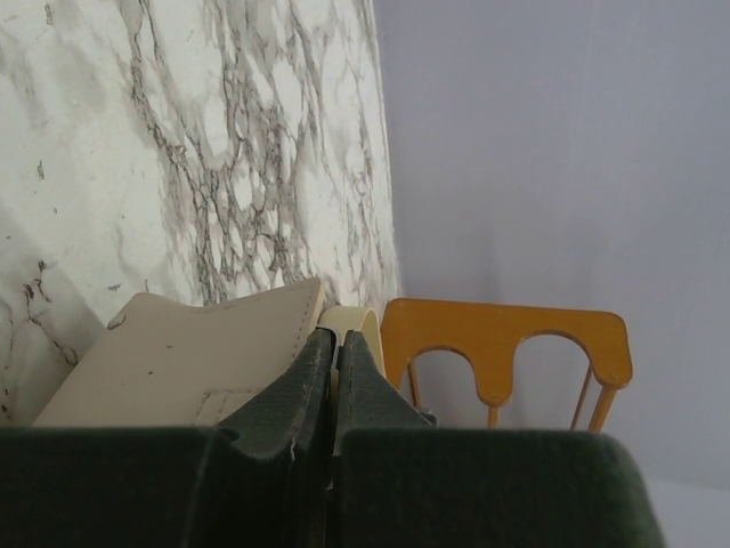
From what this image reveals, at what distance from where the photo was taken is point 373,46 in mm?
569

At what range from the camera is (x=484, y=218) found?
709mm

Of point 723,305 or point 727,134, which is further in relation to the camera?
point 723,305

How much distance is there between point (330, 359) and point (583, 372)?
0.814 m

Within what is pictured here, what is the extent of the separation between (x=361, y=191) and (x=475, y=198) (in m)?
0.213

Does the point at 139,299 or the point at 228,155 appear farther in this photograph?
the point at 228,155

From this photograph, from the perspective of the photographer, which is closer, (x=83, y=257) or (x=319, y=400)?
(x=319, y=400)

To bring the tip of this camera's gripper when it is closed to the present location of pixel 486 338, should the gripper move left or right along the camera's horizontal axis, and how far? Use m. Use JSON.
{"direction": "right", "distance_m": 0.164}

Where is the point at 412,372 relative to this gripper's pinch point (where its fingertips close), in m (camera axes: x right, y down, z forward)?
(0.087, 0.144, 0.676)

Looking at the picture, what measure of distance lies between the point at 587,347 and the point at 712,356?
298mm

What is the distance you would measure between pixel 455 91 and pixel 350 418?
0.599 m

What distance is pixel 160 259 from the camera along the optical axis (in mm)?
234

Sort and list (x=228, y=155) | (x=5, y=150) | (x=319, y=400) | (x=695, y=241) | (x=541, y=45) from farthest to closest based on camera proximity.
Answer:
(x=695, y=241) → (x=541, y=45) → (x=228, y=155) → (x=5, y=150) → (x=319, y=400)

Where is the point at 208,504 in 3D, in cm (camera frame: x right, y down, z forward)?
(-1.1, 1.6, 3.3)

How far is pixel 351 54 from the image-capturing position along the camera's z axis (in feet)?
1.623

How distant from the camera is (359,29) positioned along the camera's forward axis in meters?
0.513

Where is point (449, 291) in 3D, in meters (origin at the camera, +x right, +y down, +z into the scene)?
(0.138, 0.029, 0.805)

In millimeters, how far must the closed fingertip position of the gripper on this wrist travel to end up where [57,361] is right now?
112

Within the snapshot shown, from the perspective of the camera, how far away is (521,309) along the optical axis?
0.656 m

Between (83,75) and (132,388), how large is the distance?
119mm

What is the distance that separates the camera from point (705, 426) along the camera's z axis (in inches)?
33.02

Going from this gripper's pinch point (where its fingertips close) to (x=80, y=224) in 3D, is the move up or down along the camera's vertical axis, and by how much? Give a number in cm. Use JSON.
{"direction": "up", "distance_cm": 4.0}

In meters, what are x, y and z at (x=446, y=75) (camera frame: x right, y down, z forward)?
(0.100, -0.242, 0.605)

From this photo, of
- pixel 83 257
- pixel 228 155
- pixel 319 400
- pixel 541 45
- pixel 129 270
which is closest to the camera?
pixel 319 400

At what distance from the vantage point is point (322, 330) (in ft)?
0.472

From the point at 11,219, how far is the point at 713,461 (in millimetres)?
1105

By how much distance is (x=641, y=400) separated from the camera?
2.757 ft
